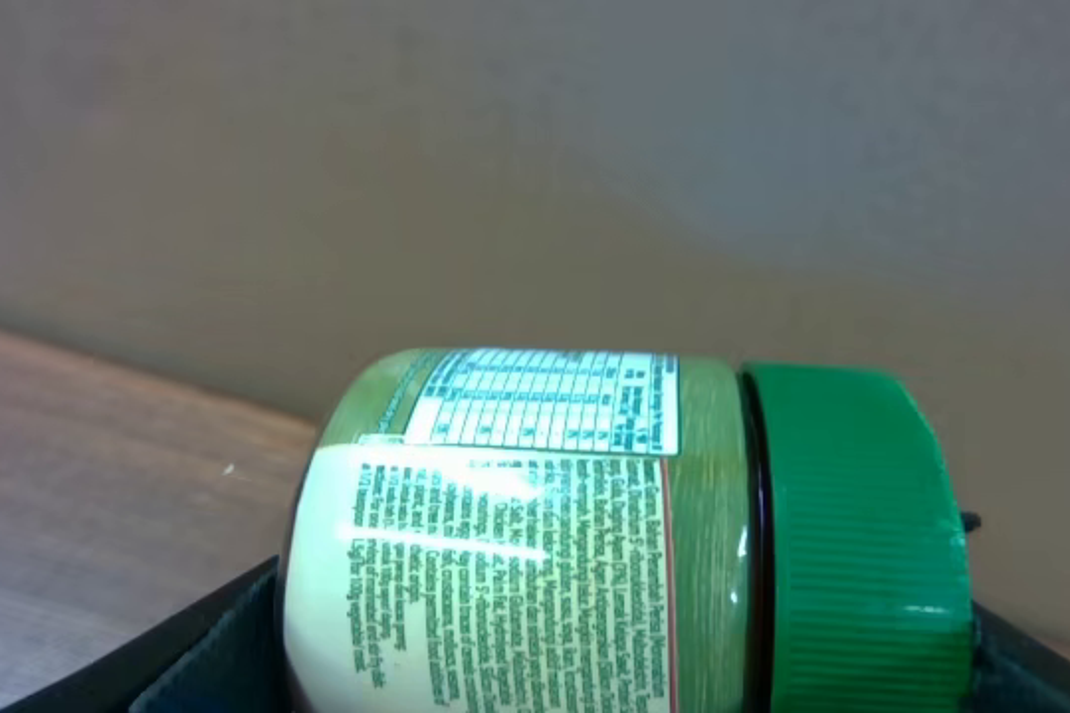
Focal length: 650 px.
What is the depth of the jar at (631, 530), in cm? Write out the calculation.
Actual span ≈ 7.8 cm
Edges: (290, 530), (962, 530)
Span in the image = 962 - 290 = 672 px
Distance from the camera = focal length · actual span / span in the image = 650 · 7.8 / 672 = 7.5 cm
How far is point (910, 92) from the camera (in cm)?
17.2
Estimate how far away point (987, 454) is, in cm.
23.5
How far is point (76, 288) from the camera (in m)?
0.268
